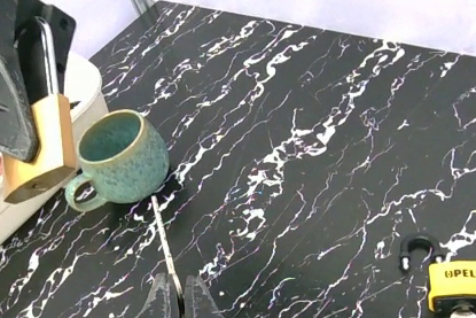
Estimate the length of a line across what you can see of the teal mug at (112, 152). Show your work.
Real size ≈ 11.5 cm
Endpoints: (106, 116), (122, 202)
Size in pixels = sqrt((122 - 106)^2 + (202 - 116)^2) = 87 px
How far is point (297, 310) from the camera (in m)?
0.424
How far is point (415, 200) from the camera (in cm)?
44.7
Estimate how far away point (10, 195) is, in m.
0.256
